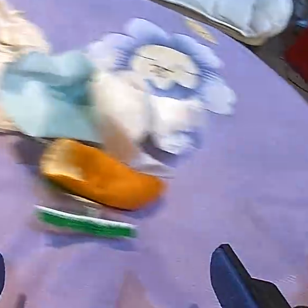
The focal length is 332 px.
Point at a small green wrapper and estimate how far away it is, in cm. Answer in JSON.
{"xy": [87, 224], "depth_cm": 17.2}
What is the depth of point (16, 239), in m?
0.169
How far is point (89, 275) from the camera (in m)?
0.162
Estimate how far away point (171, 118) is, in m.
0.239
